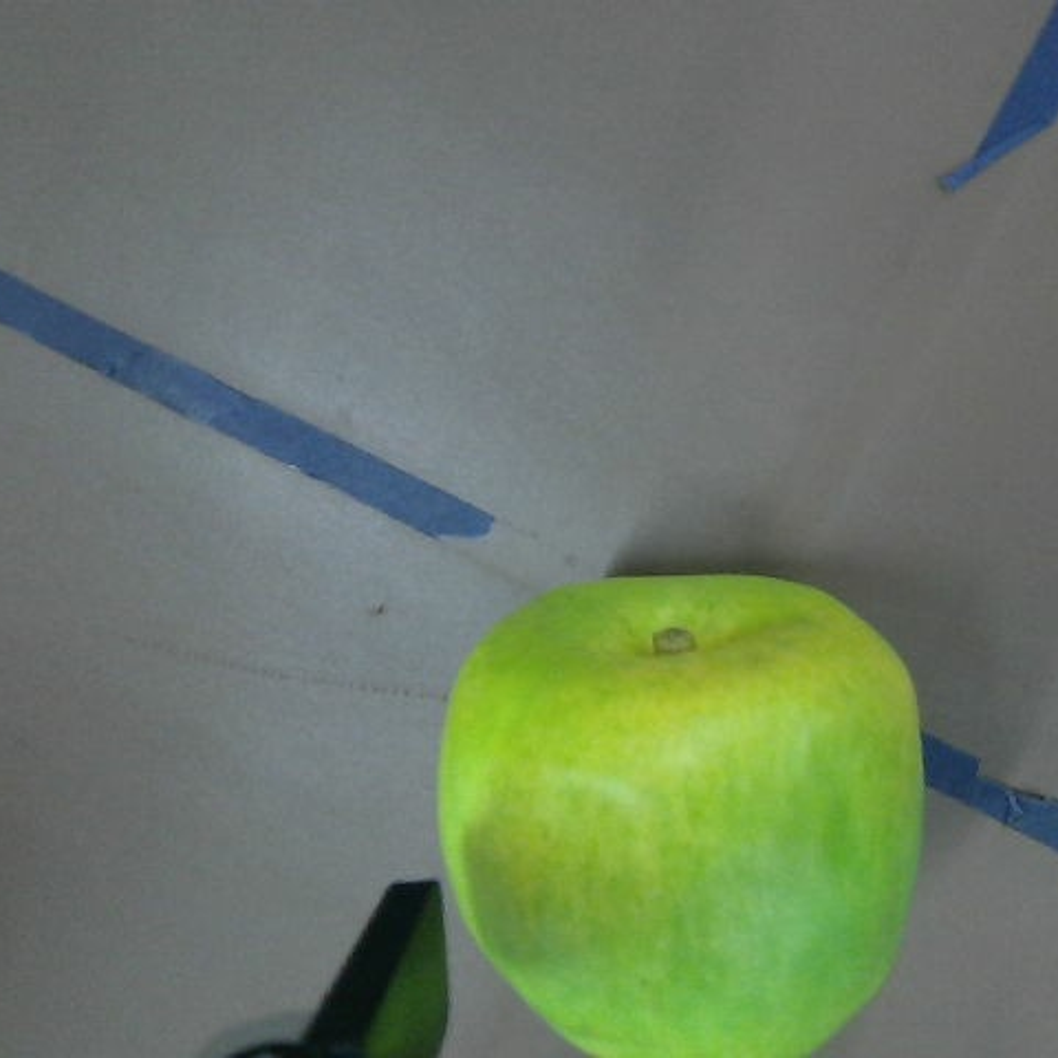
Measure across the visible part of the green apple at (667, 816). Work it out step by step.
True size ≈ 7.4 cm
Edge pixels: (439, 816), (920, 816)
Size in the image = 920 − 439 = 481 px
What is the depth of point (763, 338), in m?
0.20
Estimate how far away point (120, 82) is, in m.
0.20
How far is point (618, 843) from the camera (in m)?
0.14
